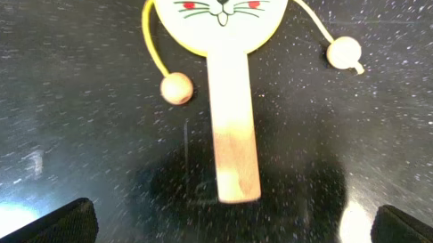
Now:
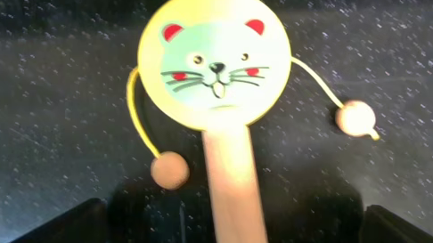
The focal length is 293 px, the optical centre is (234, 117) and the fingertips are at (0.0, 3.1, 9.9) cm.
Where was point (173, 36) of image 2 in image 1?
out of view
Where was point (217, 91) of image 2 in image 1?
[222, 20]
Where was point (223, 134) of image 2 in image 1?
[224, 57]
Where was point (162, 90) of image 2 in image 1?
[174, 17]
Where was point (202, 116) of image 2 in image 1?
[207, 40]
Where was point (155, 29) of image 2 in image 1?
out of view
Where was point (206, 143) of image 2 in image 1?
[208, 67]
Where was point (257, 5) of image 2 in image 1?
out of view
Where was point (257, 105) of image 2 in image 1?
[256, 35]
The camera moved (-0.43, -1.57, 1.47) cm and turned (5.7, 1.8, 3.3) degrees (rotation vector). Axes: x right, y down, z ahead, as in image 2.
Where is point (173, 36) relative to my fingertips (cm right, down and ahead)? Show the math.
Same point in image 1: out of view, so can't triangulate
Depth by eye: about 9.0 cm
Right of the camera = (x - centre x) * depth / focal length = (173 - 234) * 9.0 / 293 = -1.9 cm
Down from the camera = (y - centre y) * depth / focal length = (36 - 117) * 9.0 / 293 = -2.5 cm
Offset = (right, down, depth) - fingertips = (-1.9, -2.5, 9.0) - (0.0, 3.1, 9.9) = (-1.9, -5.6, -0.9) cm
Would closing now pinch that exact spot? no
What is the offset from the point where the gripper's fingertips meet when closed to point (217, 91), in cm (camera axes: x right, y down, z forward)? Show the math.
Same point in image 1: (222, 20)
Lens distortion: small
Corrected for the turn = (222, 20) rotated by (-5.7, -1.8, -3.3) degrees = (209, 52)
Disparity in y = 52 - 91 = -39 px
Pixels from centre = 52 - 117 = -65 px
Depth = (focal length * move down - pixels from centre * move ahead) / disparity = (293 * (-1.57) - (-65) * 1.47) / (-39) = (-460.01 - (-95.55)) / (-39) = -364.46 / (-39) = 9.3 cm
Right of the camera = (x - centre x) * depth / focal length = (217 - 234) * 9.3 / 293 = -0.5 cm
Down from the camera = (y - centre y) * depth / focal length = (91 - 117) * 9.3 / 293 = -0.8 cm
Offset = (right, down, depth) - fingertips = (-0.5, -0.8, 9.3) - (0.0, 3.1, 9.9) = (-0.5, -3.9, -0.6) cm
Would closing now pinch that exact spot? no
